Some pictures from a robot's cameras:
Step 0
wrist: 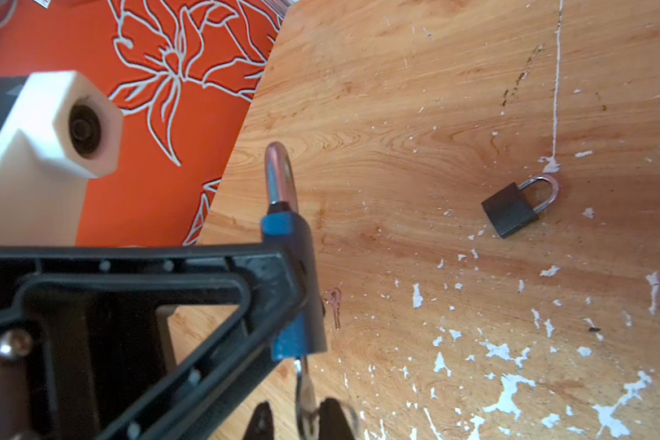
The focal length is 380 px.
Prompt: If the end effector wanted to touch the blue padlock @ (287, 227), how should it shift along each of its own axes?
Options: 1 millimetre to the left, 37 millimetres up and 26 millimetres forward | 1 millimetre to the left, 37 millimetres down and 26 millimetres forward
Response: 1 millimetre to the left, 37 millimetres up and 26 millimetres forward

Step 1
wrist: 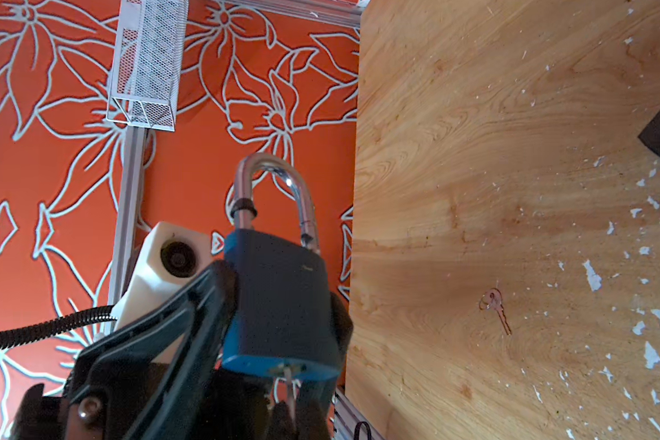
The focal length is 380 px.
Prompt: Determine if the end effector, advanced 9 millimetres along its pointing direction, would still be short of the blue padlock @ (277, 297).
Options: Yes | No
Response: Yes

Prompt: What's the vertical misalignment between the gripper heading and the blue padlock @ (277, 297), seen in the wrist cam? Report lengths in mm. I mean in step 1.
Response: 19 millimetres up

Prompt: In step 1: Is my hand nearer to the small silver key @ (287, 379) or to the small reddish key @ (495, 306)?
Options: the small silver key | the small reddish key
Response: the small silver key

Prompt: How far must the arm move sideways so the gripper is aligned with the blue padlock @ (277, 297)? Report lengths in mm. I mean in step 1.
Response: 4 millimetres to the left

